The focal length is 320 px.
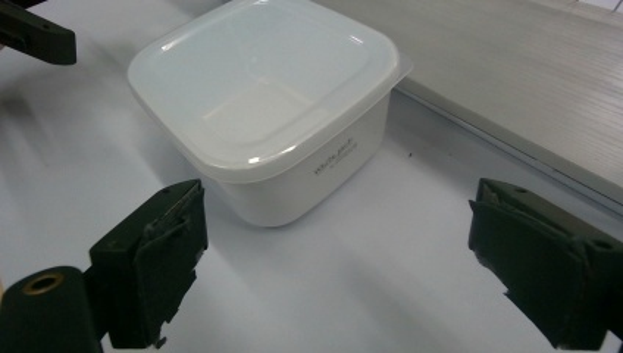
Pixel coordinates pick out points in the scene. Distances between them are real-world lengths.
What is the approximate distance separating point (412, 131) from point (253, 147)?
11.7cm

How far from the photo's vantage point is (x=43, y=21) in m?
0.171

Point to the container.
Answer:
[265, 103]

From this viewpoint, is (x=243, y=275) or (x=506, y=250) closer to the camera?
(x=506, y=250)

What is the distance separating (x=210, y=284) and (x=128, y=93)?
188mm

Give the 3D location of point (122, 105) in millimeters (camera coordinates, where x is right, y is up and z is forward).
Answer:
(-151, 58, 255)

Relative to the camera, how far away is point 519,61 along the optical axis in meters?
0.212

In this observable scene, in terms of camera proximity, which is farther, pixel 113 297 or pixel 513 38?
pixel 513 38

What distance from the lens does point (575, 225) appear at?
0.067 metres

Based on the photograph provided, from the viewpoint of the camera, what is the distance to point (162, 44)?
0.179 m

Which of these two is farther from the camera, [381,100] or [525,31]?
[525,31]

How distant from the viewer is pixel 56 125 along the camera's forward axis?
24.9cm

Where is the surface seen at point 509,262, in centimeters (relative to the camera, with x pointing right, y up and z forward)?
(5.0, -2.1, 7.9)

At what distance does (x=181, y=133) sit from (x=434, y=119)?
0.510 ft

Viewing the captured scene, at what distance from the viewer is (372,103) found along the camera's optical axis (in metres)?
0.147

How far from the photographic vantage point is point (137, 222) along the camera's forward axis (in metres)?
0.070

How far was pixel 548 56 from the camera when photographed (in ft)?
0.694

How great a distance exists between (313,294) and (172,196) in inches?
3.89
